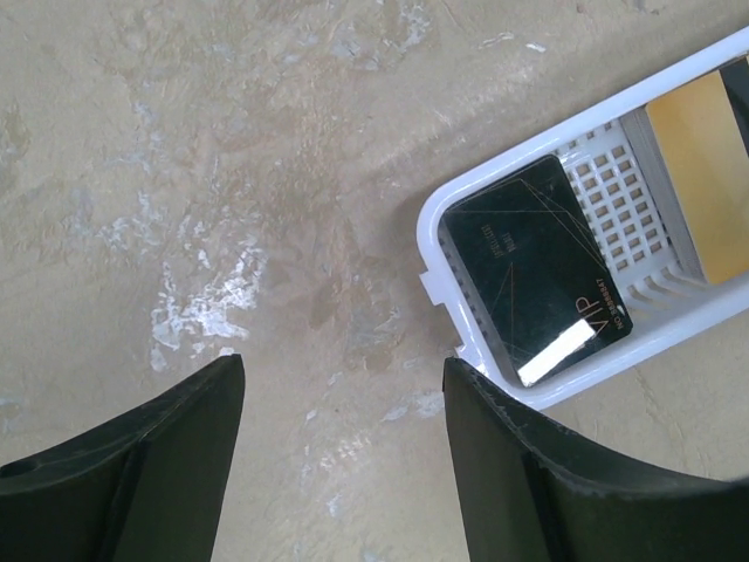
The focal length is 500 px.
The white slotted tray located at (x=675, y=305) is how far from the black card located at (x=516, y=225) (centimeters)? Around 8.7 cm, point to point.
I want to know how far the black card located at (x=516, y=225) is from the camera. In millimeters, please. About 210 mm from the camera.
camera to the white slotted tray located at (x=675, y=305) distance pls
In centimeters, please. It's 22.7 cm away.
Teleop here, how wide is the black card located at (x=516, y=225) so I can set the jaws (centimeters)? It's about 5.8 cm across.
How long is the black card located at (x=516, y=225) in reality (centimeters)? It measures roughly 8.5 cm.
